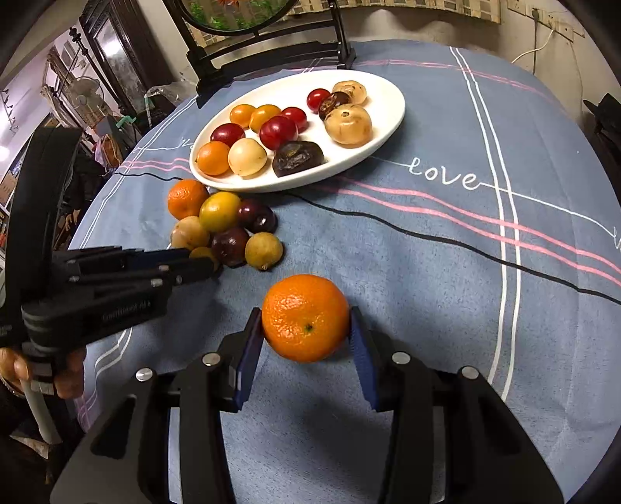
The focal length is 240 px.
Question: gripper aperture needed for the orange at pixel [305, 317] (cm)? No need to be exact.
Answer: Around 4cm

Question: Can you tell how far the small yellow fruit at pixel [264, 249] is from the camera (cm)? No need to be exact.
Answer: Around 17cm

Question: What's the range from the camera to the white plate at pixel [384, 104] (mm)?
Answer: Around 217mm

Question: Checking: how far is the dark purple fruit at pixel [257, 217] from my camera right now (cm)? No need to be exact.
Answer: Around 18cm

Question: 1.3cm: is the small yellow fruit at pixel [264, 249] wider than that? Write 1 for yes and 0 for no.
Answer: 1

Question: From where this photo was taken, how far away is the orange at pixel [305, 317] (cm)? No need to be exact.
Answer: Around 10cm

